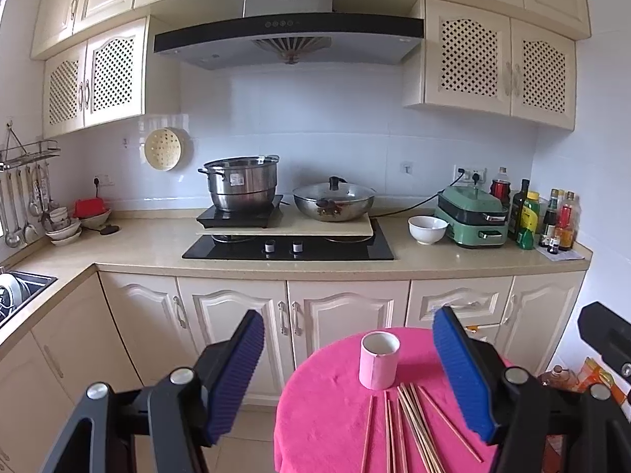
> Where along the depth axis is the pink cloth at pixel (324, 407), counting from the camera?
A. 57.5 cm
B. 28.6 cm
A
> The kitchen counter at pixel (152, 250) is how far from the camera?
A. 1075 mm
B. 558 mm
A
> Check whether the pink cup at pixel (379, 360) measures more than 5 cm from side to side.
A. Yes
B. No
A
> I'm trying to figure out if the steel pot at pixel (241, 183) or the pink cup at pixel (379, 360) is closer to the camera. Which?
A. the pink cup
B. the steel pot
A
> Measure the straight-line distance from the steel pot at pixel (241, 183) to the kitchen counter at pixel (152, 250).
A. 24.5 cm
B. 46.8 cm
B
